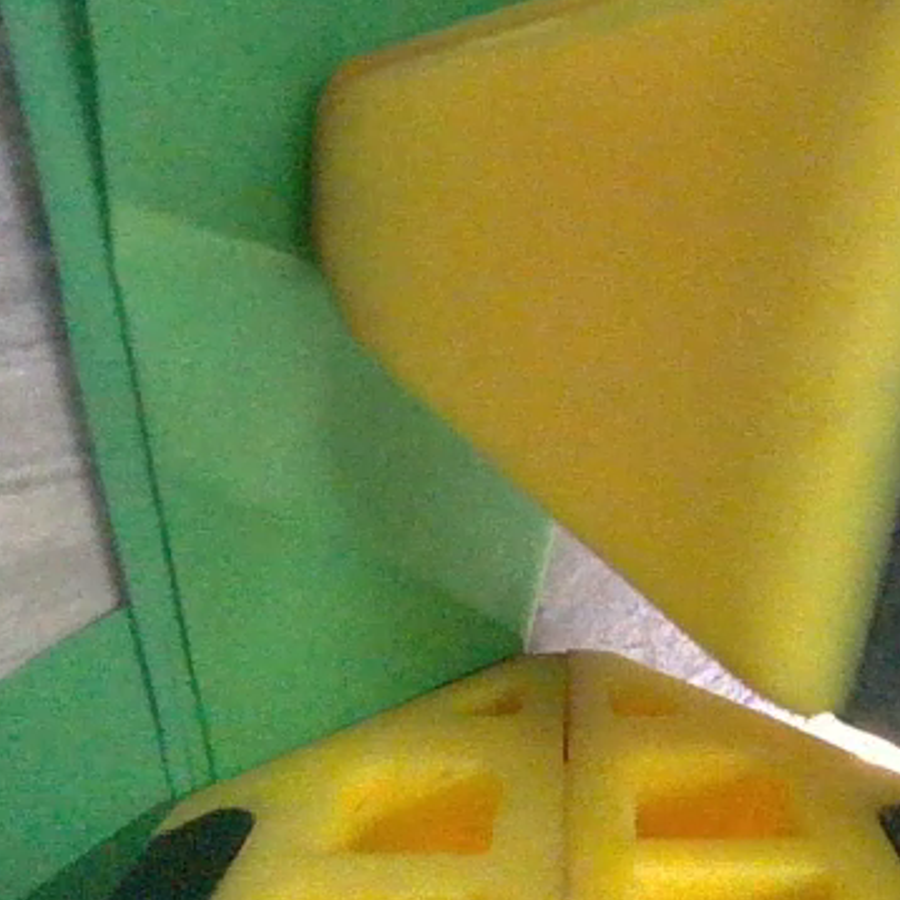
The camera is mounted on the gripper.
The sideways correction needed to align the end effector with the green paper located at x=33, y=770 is 1.3 inches to the left.
